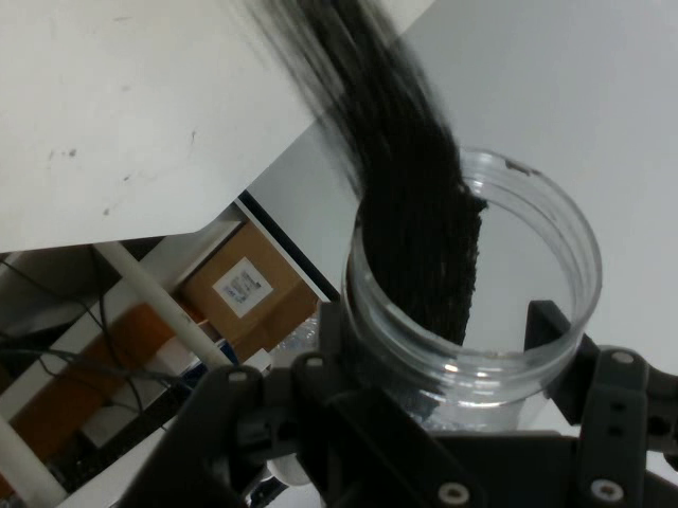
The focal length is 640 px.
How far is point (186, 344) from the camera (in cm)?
119.8
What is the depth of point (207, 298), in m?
1.414
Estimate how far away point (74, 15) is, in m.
0.335
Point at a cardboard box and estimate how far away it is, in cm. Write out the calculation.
Pixel: (244, 282)
Endpoints: (215, 255), (285, 335)
Size in pixels = √((285 - 215)² + (335 - 255)²) = 106 px
Actual size ≈ 23.4 cm
Distance = focal length × actual size / size in pixels = 640 × 23.4 / 106 = 141.3 cm
